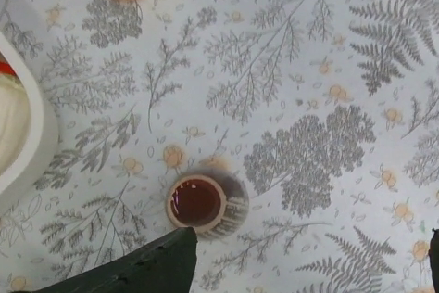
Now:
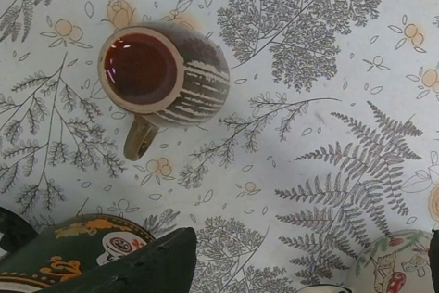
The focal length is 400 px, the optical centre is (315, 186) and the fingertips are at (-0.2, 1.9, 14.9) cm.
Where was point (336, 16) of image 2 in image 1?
[331, 163]
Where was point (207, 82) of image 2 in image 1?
[238, 211]
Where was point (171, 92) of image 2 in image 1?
[215, 218]
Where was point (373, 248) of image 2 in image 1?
out of view
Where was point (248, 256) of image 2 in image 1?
out of view
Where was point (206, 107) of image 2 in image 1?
[233, 228]
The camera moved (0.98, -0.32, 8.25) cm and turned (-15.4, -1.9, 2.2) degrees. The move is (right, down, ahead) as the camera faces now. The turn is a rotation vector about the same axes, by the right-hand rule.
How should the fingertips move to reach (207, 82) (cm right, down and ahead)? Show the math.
Same point in image 1: (238, 211)
Lens distortion: small
Without the rotation = (238, 211) rotated by (15.4, 1.9, -2.2) degrees = (249, 105)
Parallax in x = 249 - 207 = 42 px
Pixels from centre = 249 - 315 = -66 px
Depth = (focal length * move right - pixels from centre * move ahead) / parallax = (400 * 0.98 - (-66) * 8.25) / 42 = (392 - (-544.5)) / 42 = 936.5 / 42 = 22.3 cm
Right of the camera = (x - centre x) * depth / focal length = (207 - 315) * 22.3 / 400 = -6.0 cm
Down from the camera = (y - centre y) * depth / focal length = (82 - 186) * 22.3 / 400 = -5.8 cm
Offset = (right, down, depth) - fingertips = (-6.0, -5.8, 22.3) - (-0.2, 1.9, 14.9) = (-5.8, -7.7, 7.4) cm
Between the fingers? no
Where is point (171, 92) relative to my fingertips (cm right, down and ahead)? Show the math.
Same point in image 1: (215, 218)
Lens distortion: small
Without the rotation = (215, 218) rotated by (15.4, 1.9, -2.2) degrees = (227, 113)
Parallax in x = 227 - 171 = 56 px
Pixels from centre = 227 - 315 = -88 px
Depth = (focal length * move right - pixels from centre * move ahead) / parallax = (400 * 0.98 - (-88) * 8.25) / 56 = (392 - (-726)) / 56 = 1118 / 56 = 20.0 cm
Right of the camera = (x - centre x) * depth / focal length = (171 - 315) * 20.0 / 400 = -7.2 cm
Down from the camera = (y - centre y) * depth / focal length = (92 - 186) * 20.0 / 400 = -4.7 cm
Offset = (right, down, depth) - fingertips = (-7.2, -4.7, 20.0) - (-0.2, 1.9, 14.9) = (-7.0, -6.6, 5.1) cm
Between the fingers? no
